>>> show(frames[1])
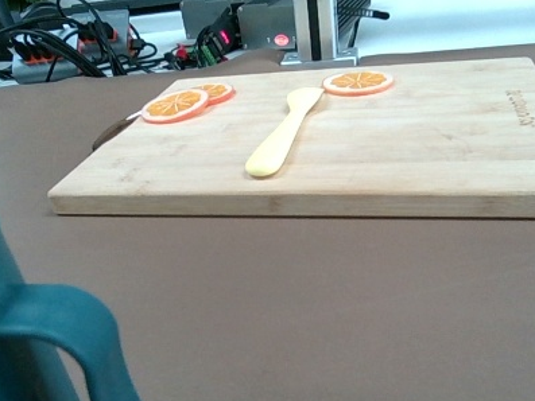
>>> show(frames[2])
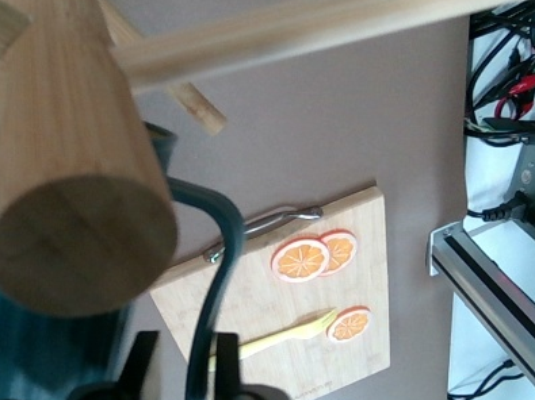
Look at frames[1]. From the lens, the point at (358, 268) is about 25.7 centimeters away.
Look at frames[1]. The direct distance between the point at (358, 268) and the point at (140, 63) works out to 53.5 centimeters.
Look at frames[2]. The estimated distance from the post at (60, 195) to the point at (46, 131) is 1.1 centimeters.
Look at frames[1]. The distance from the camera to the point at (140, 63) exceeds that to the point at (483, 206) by 42.4 centimeters.
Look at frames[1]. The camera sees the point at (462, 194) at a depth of 27.7 centimeters.
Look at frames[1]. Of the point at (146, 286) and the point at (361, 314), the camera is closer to the point at (361, 314).
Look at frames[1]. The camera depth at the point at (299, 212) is 30.5 centimeters.
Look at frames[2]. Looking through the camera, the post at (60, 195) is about 5.8 centimeters away.
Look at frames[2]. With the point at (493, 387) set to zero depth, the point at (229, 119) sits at -53.7 centimeters.
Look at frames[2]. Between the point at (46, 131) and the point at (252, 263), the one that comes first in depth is the point at (46, 131).
